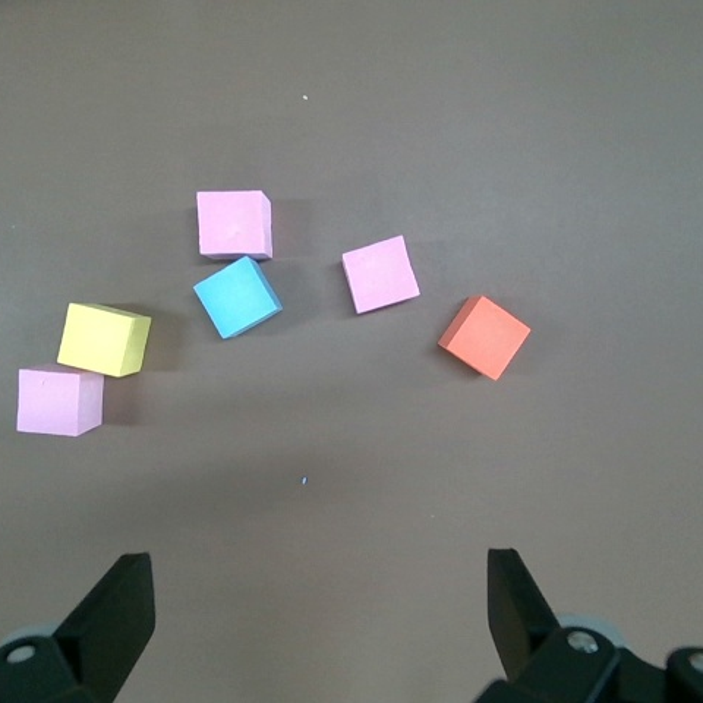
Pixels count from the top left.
For the jaws to reach the pink block at x=378, y=270, they need to travel 3.5 cm right, 9.5 cm up and 40.0 cm forward.
To land the fingertips on the light blue block at x=239, y=299, translate the gripper 10.1 cm left, 6.7 cm up and 40.1 cm forward.
Lining the jaws up with the pink cube at x=232, y=216 requires a translation of 10.7 cm left and 14.7 cm up.
Only counting the approach direction, the pink cube at x=232, y=216 is forward of the fingertip plane by 40.2 cm.
